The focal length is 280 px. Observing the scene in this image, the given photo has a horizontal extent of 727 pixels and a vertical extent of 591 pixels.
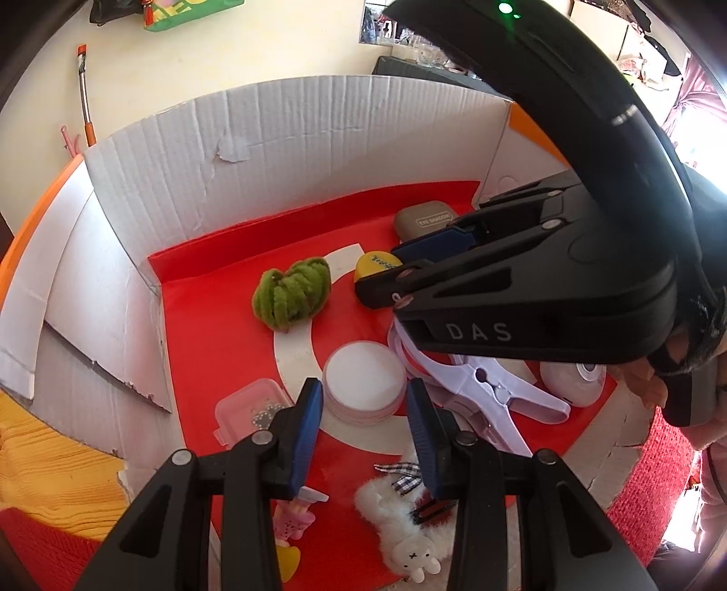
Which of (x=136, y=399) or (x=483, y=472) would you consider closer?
(x=483, y=472)

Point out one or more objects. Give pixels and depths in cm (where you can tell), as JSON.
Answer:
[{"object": "white plush bunny", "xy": [400, 523], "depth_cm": 8.2}, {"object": "pink toy", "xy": [296, 518], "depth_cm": 8.3}, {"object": "pale round case", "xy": [573, 382], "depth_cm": 11.5}, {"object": "clear small box", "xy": [250, 409]}, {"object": "lilac clip", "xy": [482, 387], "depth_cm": 11.6}, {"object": "white round jar", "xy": [364, 378], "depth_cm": 12.2}]

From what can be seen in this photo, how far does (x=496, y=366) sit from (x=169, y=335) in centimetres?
17.6

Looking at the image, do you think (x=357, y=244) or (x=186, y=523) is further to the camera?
(x=357, y=244)

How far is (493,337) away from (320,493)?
0.084m

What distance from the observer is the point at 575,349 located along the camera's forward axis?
0.061 meters

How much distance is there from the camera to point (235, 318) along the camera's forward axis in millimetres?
141

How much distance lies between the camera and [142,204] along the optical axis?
0.328 ft

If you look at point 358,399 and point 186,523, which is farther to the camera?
point 358,399

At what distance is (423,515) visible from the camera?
0.086 m

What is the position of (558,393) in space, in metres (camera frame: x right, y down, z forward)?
(0.107, 0.043, 0.122)

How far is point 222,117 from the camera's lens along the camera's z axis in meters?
0.093

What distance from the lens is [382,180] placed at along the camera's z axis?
0.168 meters

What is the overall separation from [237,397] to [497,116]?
0.241m

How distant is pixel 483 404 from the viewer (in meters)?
0.111

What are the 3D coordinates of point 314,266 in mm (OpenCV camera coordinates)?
(-25, -24, 136)

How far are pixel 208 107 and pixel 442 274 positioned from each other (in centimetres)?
12.8

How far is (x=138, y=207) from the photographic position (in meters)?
0.099
